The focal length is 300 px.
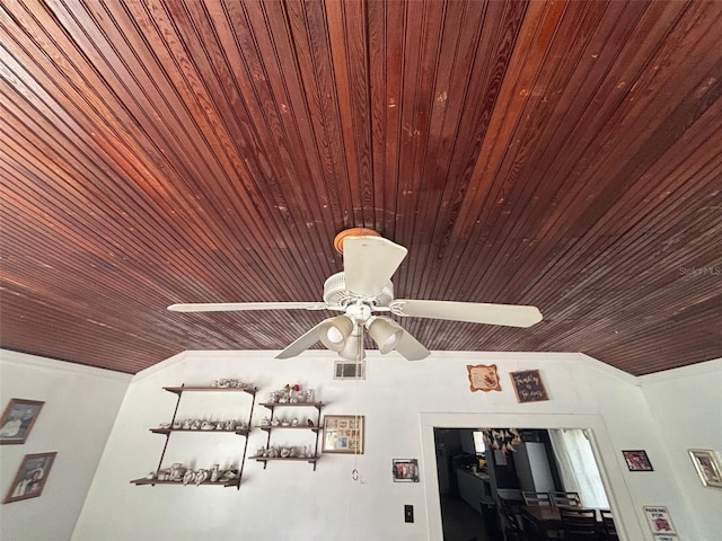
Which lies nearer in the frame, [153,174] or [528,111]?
[528,111]

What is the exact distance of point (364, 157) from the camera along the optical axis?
3.28ft

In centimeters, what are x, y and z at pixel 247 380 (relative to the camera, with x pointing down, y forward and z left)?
(121, 332, 125)

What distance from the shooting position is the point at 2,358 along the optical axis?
2.42 m

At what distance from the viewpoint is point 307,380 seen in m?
3.27

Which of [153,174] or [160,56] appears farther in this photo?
[153,174]

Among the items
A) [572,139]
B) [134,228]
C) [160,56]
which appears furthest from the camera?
[134,228]

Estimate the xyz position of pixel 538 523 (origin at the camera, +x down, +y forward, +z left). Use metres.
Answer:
(3.09, 3.67, -2.17)

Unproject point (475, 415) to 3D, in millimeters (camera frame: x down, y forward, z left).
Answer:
(1453, 3020, -1148)

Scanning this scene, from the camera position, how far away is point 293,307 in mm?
1348

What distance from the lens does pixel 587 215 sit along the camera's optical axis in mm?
1235

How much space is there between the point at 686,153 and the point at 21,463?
4567mm

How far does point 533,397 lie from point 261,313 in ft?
9.15

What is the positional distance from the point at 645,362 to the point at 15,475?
5496 millimetres

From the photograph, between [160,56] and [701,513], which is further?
[701,513]

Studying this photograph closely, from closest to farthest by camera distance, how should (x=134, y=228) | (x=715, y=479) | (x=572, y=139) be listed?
1. (x=572, y=139)
2. (x=134, y=228)
3. (x=715, y=479)

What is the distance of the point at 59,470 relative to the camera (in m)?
2.73

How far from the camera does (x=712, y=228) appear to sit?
1250 millimetres

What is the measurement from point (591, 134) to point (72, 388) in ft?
14.0

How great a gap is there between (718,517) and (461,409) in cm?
199

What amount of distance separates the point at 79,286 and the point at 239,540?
2536 millimetres

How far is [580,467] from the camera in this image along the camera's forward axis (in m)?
4.73

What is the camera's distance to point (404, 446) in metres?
2.93
